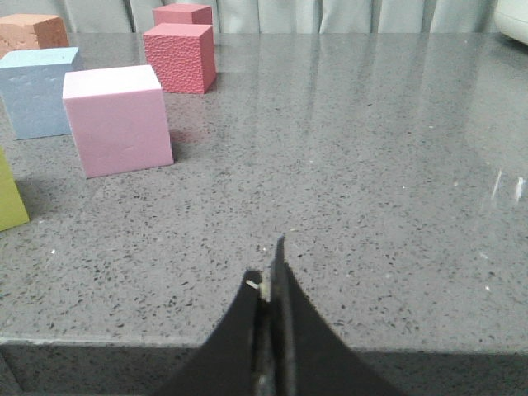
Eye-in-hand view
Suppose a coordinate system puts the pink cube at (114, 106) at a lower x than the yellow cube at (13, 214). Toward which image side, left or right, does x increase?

left

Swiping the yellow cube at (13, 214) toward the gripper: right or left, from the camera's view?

right

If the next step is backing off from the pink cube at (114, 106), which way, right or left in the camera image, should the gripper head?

right

